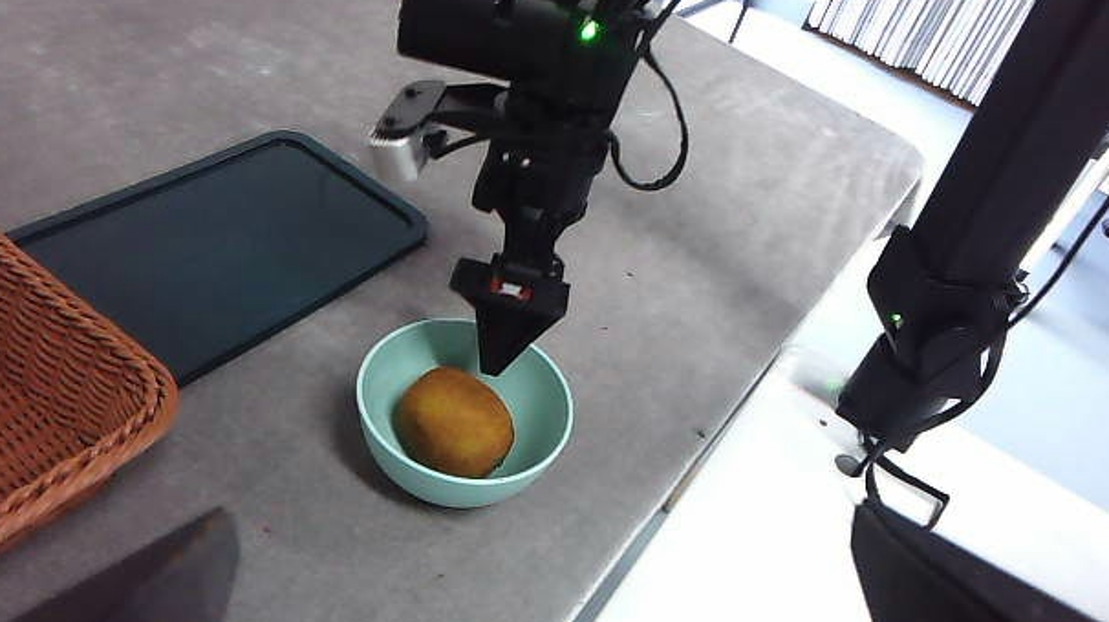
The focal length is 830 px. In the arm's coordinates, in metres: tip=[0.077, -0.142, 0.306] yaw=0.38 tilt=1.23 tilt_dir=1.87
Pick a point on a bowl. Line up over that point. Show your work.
Bowl: pixel (544, 418)
Spot straight below the gripper: below the image
Gap right in the image ≈ 0.052 m
Gap up in the image ≈ 0.260 m
Image right, in the arm's axes = (cos(yaw), sin(yaw)) = (cos(0.38), sin(0.38)) = (0.929, 0.371)
Image up, in the arm's axes = (-sin(yaw), cos(yaw)) = (-0.371, 0.929)
Move = gap right × image right + gap up × image up = 0.052 × (0.929, 0.371) + 0.260 × (-0.371, 0.929) = (-0.048, 0.261) m
New position = tip + move = (0.077, -0.142) + (-0.048, 0.261) = (0.029, 0.119) m
Distance to move = √((-0.048)² + 0.261²) = 0.265 m
Lined up to begin with (within 0.02 m)? 0.265 ≥ 0.02, so no
